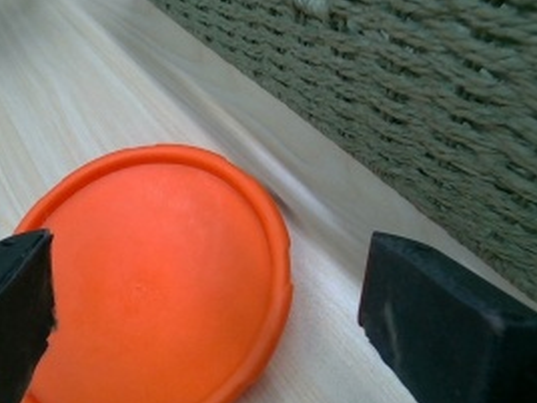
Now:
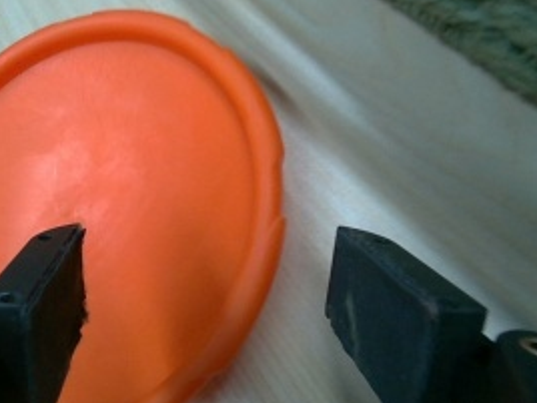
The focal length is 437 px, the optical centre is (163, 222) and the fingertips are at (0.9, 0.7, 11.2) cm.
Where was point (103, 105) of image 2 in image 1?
[159, 205]
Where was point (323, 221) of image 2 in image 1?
[317, 291]
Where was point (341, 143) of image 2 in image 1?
[325, 241]
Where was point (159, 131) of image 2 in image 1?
[201, 225]
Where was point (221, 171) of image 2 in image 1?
[248, 254]
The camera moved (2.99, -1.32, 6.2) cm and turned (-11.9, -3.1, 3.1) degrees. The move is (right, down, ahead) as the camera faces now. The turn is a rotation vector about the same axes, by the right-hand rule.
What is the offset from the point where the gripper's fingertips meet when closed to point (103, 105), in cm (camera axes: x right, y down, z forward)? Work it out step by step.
In image 1: (159, 205)
Lens distortion: small
Without the rotation = (159, 205) rotated by (11.9, 3.1, -3.1) degrees = (180, 112)
Parallax in x = 180 − 103 = 77 px
Pixels from centre = 180 − 163 = 17 px
Depth = (focal length × move right − pixels from centre × move ahead) / parallax = (437 × 2.99 − 17 × 6.2) / 77 = (1306.63 − 105.4) / 77 = 1201.23 / 77 = 15.6 cm
Right of the camera = (x − centre x) × depth / focal length = (103 − 163) × 15.6 / 437 = -2.1 cm
Down from the camera = (y − centre y) × depth / focal length = (105 − 222) × 15.6 / 437 = -4.2 cm
From the fingertips = (right, down, depth) − fingertips = (-2.1, -4.2, 15.6) − (0.9, 0.7, 11.2) = (-3.0, -4.9, 4.4) cm
Is that point where the fingertips would close? no
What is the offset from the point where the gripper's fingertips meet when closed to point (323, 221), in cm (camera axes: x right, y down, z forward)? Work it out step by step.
In image 1: (317, 291)
Lens distortion: small
Without the rotation = (317, 291) rotated by (11.9, 3.1, -3.1) degrees = (344, 191)
Parallax in y = 191 − 221 = -30 px
Pixels from centre = 191 − 222 = -31 px
Depth = (focal length × move down − pixels from centre × move ahead) / parallax = (437 × (-1.32) − (-31) × 6.2) / (-30) = (-576.84 − (-192.2)) / (-30) = -384.64 / (-30) = 12.8 cm
Right of the camera = (x − centre x) × depth / focal length = (323 − 163) × 12.8 / 437 = 4.7 cm
Down from the camera = (y − centre y) × depth / focal length = (221 − 222) × 12.8 / 437 = 0.0 cm
From the fingertips = (right, down, depth) − fingertips = (4.7, 0.0, 12.8) − (0.9, 0.7, 11.2) = (3.8, -0.7, 1.6) cm
Is that point where the fingertips would close? no
